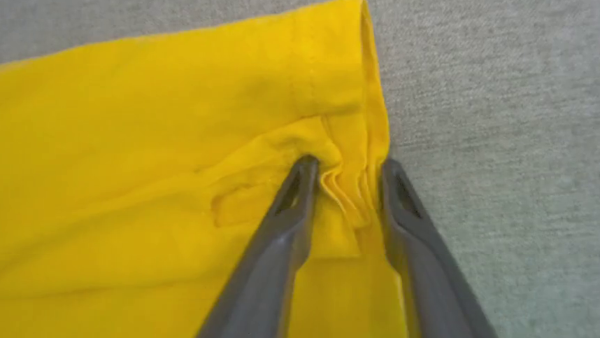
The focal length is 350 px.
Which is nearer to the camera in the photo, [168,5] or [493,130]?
[493,130]

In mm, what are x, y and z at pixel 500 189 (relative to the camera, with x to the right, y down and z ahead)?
(52, 6, 86)

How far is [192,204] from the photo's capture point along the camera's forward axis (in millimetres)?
107

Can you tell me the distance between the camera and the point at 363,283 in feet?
0.315

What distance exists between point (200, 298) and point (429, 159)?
7.8 centimetres

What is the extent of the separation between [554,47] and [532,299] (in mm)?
66

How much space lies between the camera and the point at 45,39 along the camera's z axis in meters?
0.130

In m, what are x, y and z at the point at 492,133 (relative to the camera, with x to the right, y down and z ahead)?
(0.051, -0.009, 0.086)

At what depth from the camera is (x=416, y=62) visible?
0.092m

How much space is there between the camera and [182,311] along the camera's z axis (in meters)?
0.111

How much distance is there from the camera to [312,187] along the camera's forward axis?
3.48 inches

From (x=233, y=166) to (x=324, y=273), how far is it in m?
0.040

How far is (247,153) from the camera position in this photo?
0.332ft

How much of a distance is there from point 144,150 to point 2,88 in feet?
0.207

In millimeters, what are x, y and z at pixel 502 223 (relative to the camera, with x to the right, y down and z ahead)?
(52, 14, 86)

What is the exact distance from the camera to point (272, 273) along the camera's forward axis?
68mm

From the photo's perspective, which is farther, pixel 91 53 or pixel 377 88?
pixel 91 53

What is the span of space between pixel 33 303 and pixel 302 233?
0.105m

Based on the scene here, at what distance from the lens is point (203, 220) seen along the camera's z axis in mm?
107

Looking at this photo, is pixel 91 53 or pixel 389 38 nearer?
pixel 389 38

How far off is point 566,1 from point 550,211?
56 mm
